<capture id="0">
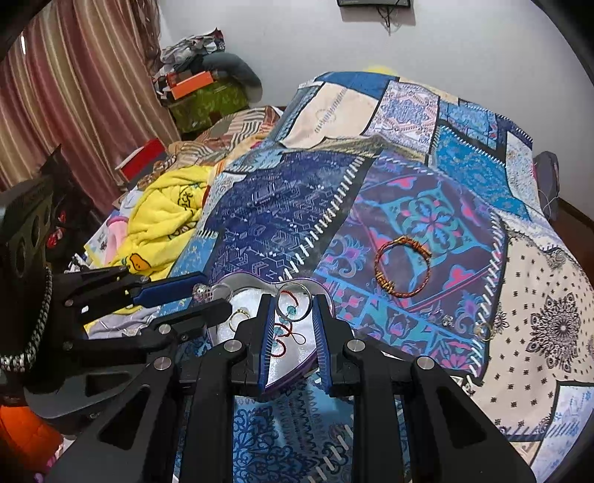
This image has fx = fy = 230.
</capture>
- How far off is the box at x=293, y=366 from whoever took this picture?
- Approximately 0.13 meters.
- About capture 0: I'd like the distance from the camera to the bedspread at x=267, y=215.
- Approximately 0.27 meters.
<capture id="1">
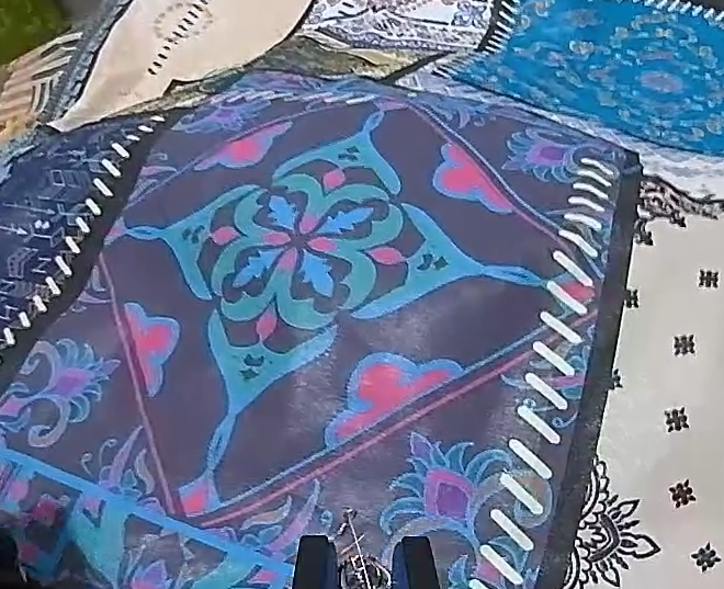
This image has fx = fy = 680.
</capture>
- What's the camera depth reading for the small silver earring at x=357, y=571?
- Approximately 0.17 meters.
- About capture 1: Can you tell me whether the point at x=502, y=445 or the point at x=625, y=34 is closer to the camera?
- The point at x=502, y=445.
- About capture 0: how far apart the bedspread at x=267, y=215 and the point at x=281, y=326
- Approximately 0.15 meters.
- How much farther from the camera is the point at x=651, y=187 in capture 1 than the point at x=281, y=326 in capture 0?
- 0.07 meters.
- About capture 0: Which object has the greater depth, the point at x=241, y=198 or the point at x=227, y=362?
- The point at x=241, y=198.
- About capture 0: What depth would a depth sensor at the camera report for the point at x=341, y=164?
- Approximately 0.28 meters.
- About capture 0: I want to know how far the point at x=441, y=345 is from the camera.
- Approximately 0.16 meters.
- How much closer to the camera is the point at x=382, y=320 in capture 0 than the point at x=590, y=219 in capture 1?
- 0.03 meters.
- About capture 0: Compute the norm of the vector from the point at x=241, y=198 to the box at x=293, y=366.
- Approximately 0.23 meters.
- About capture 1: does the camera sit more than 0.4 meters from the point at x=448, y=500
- No.
